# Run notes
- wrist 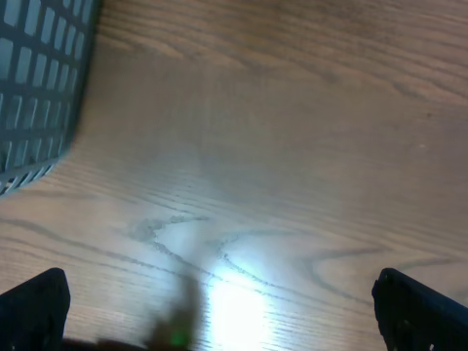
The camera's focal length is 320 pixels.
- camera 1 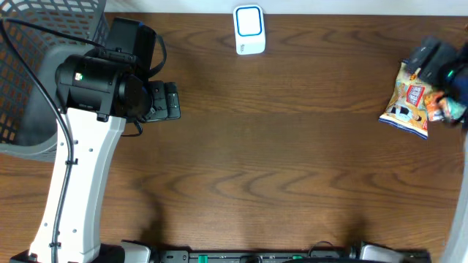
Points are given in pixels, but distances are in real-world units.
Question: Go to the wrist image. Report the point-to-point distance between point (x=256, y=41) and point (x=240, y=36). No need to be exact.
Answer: 19 millimetres

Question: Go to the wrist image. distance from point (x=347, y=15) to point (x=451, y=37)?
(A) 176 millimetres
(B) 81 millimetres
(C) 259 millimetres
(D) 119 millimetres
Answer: (D) 119 millimetres

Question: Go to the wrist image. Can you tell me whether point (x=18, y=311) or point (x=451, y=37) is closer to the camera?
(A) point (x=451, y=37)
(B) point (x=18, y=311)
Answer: (B) point (x=18, y=311)

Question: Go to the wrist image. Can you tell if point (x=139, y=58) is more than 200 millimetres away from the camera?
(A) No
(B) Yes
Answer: (B) Yes

